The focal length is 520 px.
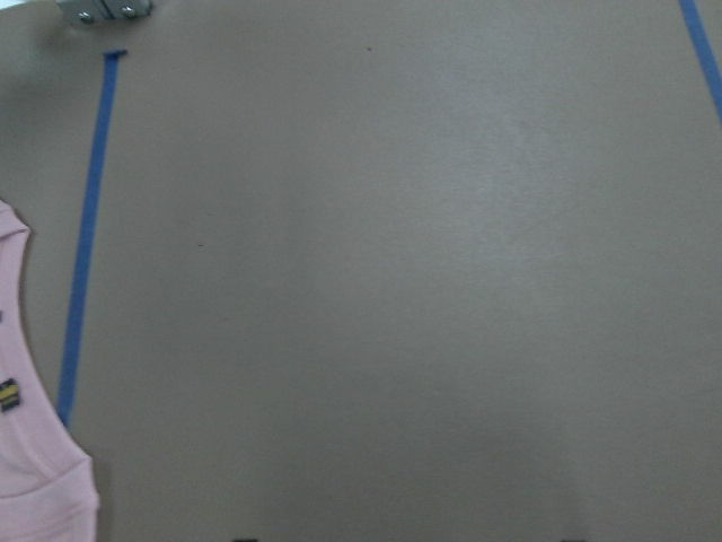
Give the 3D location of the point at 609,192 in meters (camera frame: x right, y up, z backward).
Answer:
(0.146, 0.045, -0.307)

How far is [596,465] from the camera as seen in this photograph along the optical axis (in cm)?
25.6

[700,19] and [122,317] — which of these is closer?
[122,317]

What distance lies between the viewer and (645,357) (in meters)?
0.272

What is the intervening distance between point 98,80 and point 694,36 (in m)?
0.410

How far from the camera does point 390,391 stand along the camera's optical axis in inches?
10.90

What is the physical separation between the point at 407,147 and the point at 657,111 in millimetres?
156

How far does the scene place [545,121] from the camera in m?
0.329

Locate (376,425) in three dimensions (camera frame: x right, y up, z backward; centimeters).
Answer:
(0.7, -8.1, -27.1)

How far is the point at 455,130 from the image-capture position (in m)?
0.333

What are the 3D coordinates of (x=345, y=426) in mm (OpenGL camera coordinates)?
(-9, -82, -273)

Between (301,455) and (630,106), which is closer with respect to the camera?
(301,455)

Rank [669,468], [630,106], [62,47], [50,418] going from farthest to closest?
[62,47] > [630,106] > [50,418] > [669,468]

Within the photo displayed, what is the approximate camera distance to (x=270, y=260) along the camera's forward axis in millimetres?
312

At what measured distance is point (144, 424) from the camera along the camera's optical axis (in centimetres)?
28.3

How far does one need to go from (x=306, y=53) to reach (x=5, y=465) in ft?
1.025

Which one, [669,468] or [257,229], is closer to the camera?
[669,468]

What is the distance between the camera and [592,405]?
266 mm

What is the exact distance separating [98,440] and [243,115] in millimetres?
218

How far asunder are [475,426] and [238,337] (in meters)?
0.138

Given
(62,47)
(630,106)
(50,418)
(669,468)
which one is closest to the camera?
(669,468)

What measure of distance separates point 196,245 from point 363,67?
165 millimetres

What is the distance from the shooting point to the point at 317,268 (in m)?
0.307
